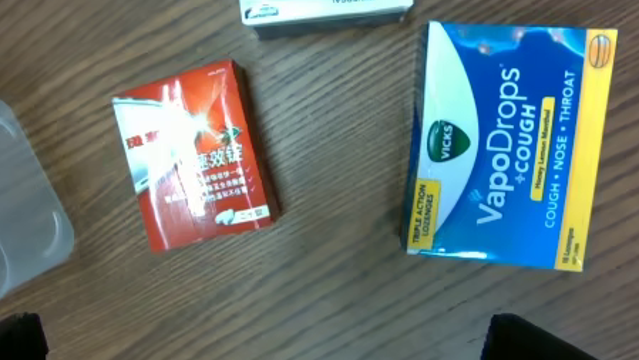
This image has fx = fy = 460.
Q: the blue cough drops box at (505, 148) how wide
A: about 81 mm
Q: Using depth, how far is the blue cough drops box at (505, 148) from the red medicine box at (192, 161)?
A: about 150 mm
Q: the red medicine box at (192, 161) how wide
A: about 67 mm
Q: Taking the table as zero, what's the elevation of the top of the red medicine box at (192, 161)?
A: about 33 mm
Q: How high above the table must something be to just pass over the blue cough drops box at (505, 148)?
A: about 29 mm
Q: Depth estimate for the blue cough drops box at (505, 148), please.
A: about 213 mm
